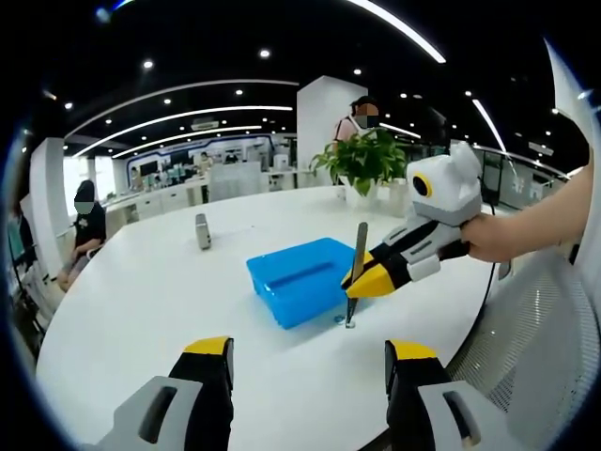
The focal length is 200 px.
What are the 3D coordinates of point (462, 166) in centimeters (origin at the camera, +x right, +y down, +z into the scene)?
(14.3, -7.2, 13.6)

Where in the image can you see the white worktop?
(142,301)

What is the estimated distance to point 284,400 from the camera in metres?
0.150

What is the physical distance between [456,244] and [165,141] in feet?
19.081

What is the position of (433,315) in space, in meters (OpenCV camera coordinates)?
(0.187, 0.109, 0.246)

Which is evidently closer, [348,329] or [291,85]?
[348,329]

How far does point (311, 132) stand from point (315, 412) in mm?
3451

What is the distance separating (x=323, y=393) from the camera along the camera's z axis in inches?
6.24

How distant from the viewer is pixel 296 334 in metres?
0.236

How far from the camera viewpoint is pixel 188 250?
45.5 centimetres

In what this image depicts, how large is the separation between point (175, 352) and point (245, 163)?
5.864 ft

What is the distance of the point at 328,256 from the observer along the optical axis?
377 millimetres

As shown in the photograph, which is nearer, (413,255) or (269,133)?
(413,255)

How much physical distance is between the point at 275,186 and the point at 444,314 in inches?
154.23

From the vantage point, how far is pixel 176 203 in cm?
208.6

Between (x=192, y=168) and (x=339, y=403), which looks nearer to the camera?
(x=339, y=403)

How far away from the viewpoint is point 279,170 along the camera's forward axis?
3.327m

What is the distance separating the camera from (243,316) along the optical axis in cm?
26.2
